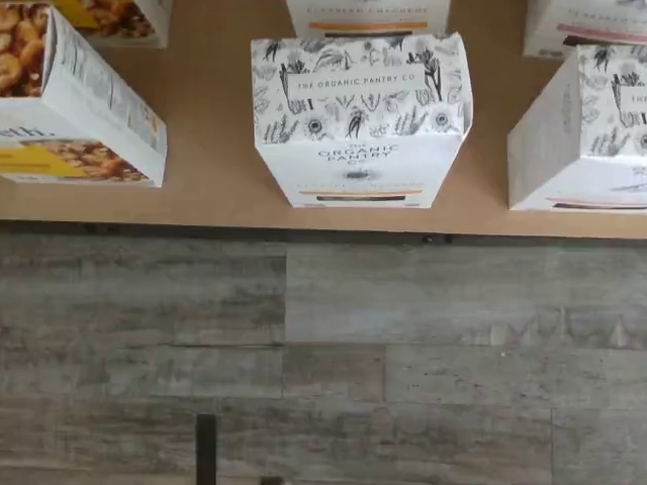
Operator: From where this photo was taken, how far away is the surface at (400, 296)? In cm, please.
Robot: 58cm
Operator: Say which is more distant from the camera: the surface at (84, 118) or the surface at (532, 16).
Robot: The surface at (532, 16)
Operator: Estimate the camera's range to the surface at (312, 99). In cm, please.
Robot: 34cm
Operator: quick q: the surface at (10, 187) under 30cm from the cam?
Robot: No
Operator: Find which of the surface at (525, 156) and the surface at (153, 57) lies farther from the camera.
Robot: The surface at (153, 57)
